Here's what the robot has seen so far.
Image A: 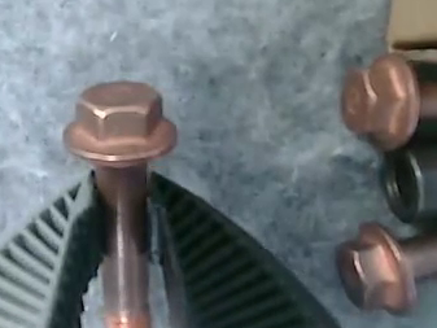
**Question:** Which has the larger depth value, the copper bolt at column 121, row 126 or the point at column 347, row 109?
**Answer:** the point at column 347, row 109

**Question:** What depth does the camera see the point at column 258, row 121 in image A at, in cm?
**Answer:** around 12.9 cm

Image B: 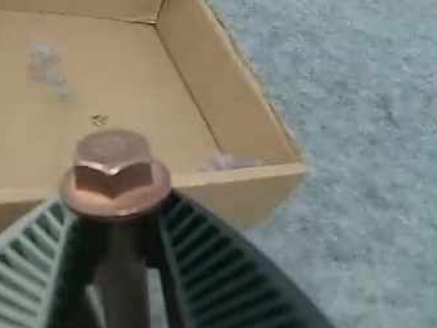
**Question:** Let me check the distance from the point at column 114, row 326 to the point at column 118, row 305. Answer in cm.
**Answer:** around 0.9 cm

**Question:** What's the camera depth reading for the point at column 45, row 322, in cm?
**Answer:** around 8.6 cm

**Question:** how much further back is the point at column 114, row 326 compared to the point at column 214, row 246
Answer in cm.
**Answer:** around 3.6 cm

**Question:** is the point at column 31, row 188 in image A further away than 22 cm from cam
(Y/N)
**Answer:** N

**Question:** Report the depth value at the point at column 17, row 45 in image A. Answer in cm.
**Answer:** around 12.2 cm

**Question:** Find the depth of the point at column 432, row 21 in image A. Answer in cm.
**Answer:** around 11.9 cm

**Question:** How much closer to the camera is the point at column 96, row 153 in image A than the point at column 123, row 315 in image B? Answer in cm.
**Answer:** 3.4 cm

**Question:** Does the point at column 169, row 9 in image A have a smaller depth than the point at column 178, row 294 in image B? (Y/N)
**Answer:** N

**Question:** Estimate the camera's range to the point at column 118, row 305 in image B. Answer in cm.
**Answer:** around 13.5 cm

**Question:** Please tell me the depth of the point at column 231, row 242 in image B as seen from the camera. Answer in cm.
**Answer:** around 10.6 cm

